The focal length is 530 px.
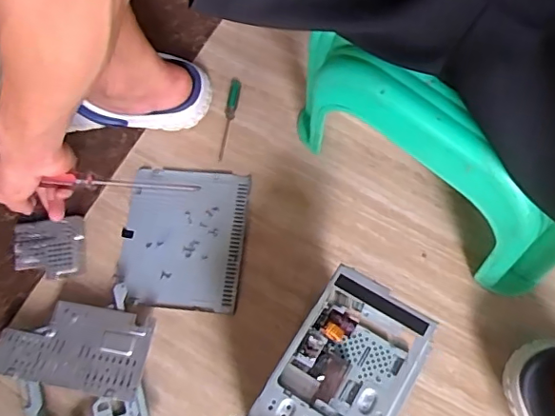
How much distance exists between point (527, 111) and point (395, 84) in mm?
115

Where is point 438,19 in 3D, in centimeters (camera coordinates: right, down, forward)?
(11.5, -13.5, 37.9)

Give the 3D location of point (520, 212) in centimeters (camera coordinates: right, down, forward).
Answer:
(20.3, 0.4, 44.1)

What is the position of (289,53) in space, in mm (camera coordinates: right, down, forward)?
(17, -212, 736)

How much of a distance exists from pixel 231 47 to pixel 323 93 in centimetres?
26.2

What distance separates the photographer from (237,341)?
24.15 inches

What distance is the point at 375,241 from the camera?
0.63 m

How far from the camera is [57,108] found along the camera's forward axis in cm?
46.4

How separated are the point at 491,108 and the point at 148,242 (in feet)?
1.41

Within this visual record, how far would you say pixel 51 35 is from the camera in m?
0.38

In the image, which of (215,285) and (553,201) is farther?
(215,285)

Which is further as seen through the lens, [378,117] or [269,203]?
[269,203]

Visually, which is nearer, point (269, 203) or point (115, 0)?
point (115, 0)

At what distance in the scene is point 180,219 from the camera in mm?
670

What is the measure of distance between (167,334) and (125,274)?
0.299 feet

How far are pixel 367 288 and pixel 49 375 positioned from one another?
1.205 ft

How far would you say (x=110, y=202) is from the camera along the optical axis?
0.68 metres

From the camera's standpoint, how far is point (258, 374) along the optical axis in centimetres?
59.8

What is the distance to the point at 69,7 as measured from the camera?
0.35 meters

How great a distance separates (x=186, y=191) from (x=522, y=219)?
40.0 cm

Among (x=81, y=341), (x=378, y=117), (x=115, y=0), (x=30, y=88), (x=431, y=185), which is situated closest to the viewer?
(x=115, y=0)

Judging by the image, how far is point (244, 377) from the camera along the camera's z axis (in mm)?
599

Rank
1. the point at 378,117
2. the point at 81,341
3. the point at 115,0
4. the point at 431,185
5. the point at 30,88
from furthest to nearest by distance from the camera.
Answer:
the point at 431,185, the point at 81,341, the point at 378,117, the point at 30,88, the point at 115,0
